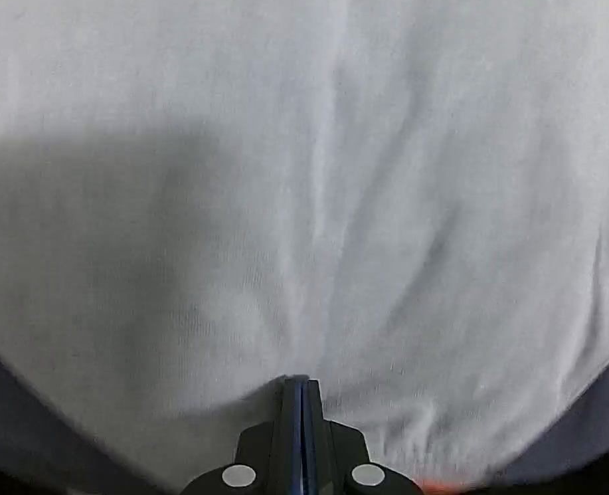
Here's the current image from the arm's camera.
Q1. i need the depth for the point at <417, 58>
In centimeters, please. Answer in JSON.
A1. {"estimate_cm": 12}

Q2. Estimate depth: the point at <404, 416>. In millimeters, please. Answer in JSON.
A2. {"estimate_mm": 129}

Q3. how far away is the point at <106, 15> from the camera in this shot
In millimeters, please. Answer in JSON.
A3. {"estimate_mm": 109}

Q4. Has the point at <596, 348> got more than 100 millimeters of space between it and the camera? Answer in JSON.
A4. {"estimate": true}

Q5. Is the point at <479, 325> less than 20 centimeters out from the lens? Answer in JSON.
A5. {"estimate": true}

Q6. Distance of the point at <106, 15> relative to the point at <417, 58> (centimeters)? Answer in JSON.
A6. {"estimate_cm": 10}

